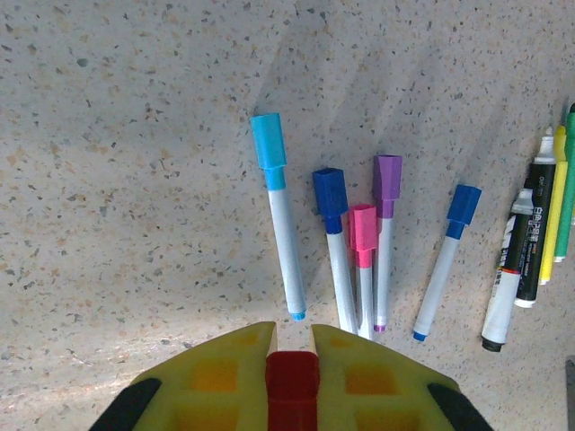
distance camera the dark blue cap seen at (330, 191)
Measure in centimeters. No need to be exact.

17 centimeters

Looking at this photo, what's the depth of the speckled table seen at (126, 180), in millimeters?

145 millimeters

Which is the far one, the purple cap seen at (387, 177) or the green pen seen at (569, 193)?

The green pen

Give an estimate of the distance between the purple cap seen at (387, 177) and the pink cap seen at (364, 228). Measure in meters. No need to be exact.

0.03 meters

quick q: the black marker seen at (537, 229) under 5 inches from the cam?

No

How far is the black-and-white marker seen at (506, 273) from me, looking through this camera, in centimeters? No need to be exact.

26 centimeters

